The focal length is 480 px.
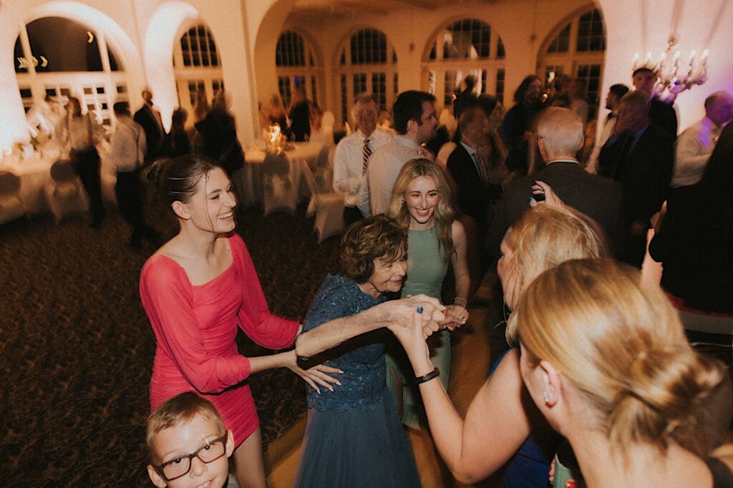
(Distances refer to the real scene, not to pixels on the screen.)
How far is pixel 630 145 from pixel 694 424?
319 cm

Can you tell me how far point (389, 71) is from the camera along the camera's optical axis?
13.7 m

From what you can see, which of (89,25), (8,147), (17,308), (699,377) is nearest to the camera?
(699,377)

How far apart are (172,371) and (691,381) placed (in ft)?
4.95

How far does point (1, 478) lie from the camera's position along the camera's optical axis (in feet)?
8.30

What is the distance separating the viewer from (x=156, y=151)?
21.3 feet

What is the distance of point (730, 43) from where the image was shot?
5129 mm

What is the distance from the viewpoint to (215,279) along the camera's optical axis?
168 centimetres

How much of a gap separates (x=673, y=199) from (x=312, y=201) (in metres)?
4.77

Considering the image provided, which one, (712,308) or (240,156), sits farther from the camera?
(240,156)

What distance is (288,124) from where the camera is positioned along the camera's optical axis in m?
7.97

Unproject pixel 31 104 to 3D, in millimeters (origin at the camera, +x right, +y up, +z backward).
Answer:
(-6868, 2872, -9797)

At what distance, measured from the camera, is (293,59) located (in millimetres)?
14055

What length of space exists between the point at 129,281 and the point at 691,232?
15.7 feet

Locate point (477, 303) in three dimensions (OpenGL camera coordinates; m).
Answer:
(0.98, -0.52, -4.24)

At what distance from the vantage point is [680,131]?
18.6ft

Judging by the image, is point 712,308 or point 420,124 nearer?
point 712,308

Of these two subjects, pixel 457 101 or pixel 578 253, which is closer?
pixel 578 253

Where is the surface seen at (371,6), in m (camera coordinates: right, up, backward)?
(0.13, 5.98, -11.98)

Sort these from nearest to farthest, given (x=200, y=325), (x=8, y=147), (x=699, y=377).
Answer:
(x=699, y=377)
(x=200, y=325)
(x=8, y=147)

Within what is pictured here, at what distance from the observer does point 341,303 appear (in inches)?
63.2

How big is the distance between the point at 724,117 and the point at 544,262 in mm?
3495

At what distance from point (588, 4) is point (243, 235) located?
9364 millimetres
